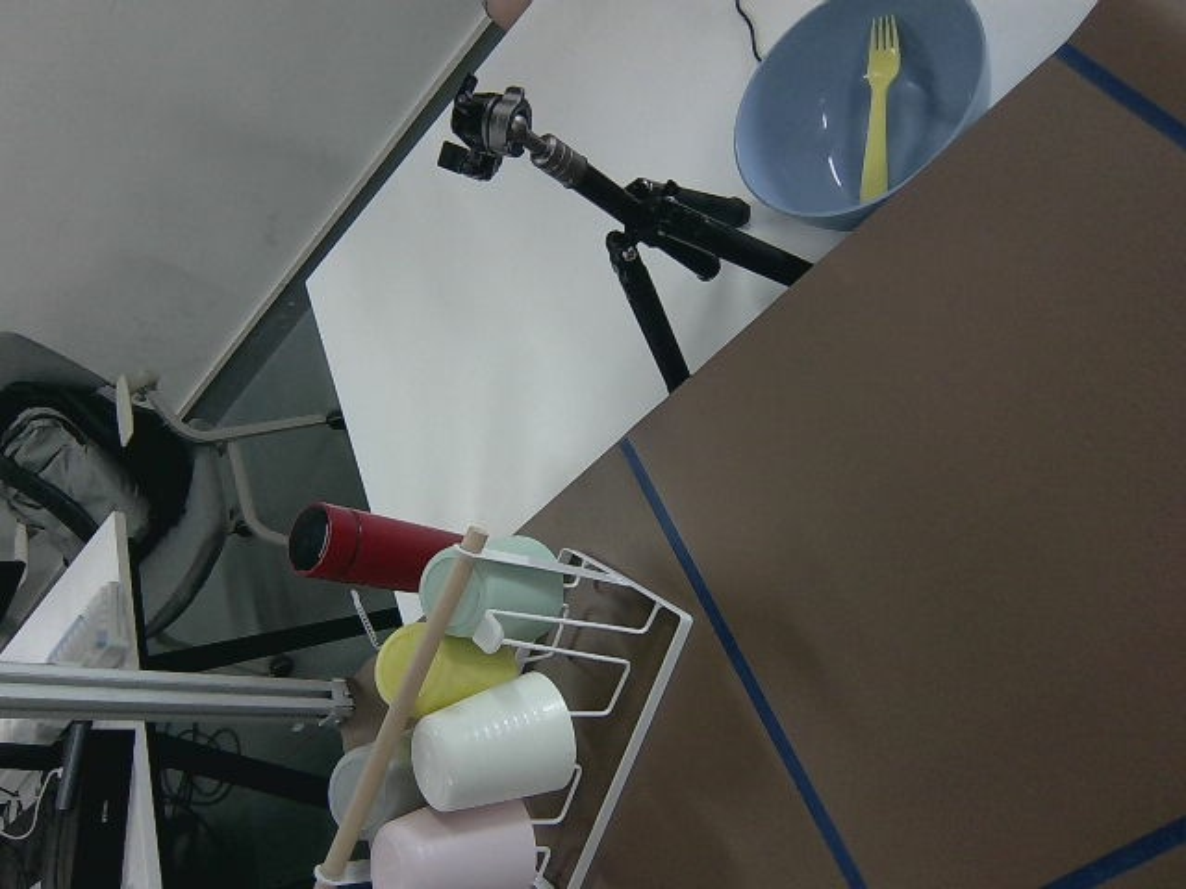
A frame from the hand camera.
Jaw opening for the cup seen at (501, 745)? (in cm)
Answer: The cup seen at (501, 745): about 6.5 cm.
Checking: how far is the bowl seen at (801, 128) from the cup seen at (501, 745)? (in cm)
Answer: My estimate is 53.7 cm.
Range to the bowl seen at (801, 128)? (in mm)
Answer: About 715 mm from the camera.
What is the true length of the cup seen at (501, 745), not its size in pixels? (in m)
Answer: I make the cup seen at (501, 745) about 0.099 m.
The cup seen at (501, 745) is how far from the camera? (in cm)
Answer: 51.8 cm or so.
